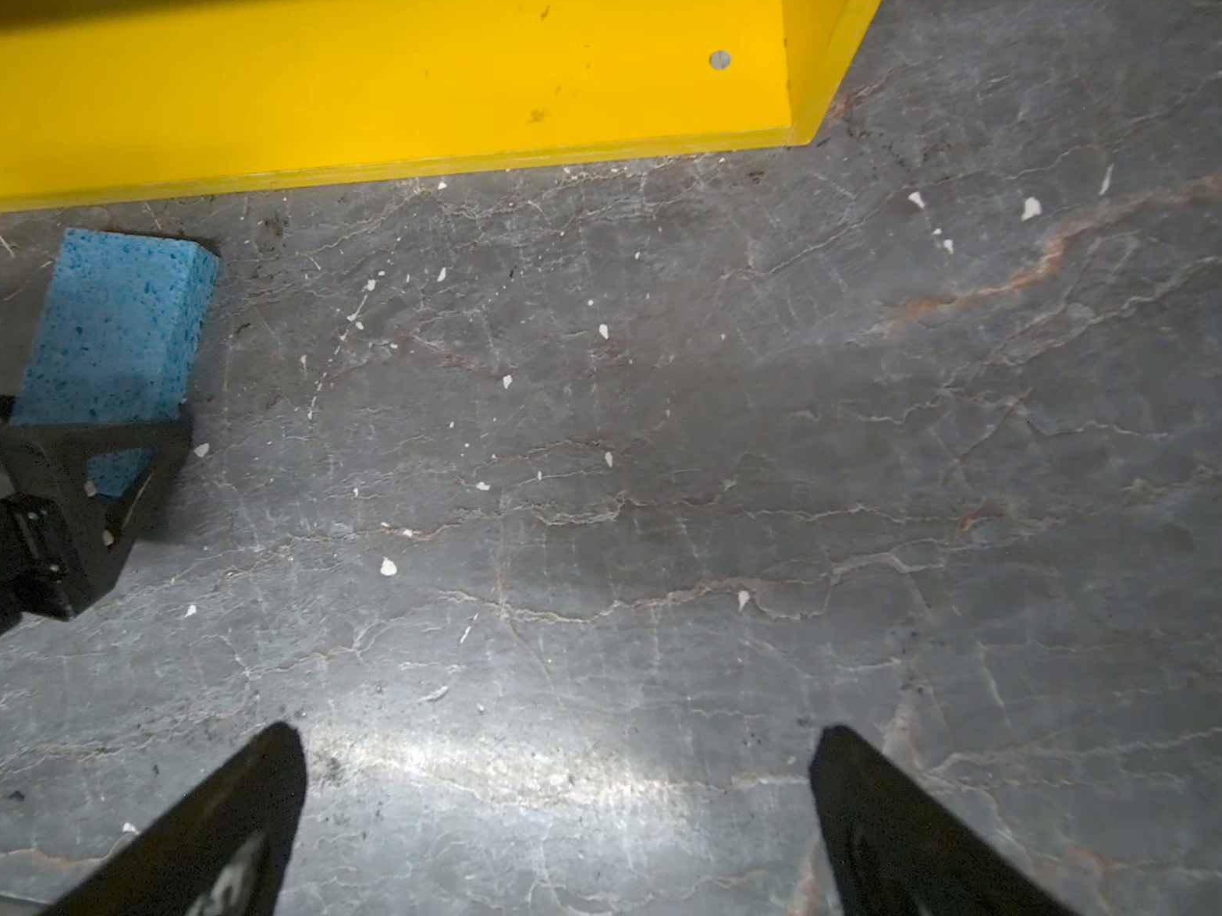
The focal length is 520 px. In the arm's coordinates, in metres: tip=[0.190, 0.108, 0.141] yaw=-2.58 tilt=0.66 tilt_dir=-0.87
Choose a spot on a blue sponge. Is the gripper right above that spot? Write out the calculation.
Blue sponge: at (128, 289)
Going straight down, the gripper lands at: (601, 636)
Gap right in the picture ≈ -0.230 m
Gap up in the picture ≈ 0.148 m
Picture right, in the arm's axes = (cos(yaw), sin(yaw)) = (cos(-2.58), sin(-2.58)) = (-0.846, -0.533)
Picture up, in the arm's axes = (-sin(yaw), cos(yaw)) = (0.533, -0.846)
Move = gap right × picture right + gap up × picture up = -0.230 × (-0.846, -0.533) + 0.148 × (0.533, -0.846) = (0.273, -0.003) m
New position = tip + move = (0.190, 0.108) + (0.273, -0.003) = (0.463, 0.105) m
Distance to move = √(0.273² + (-0.003)²) = 0.273 m
Lined up (within 0.02 m)? 0.273 ≥ 0.02, so no
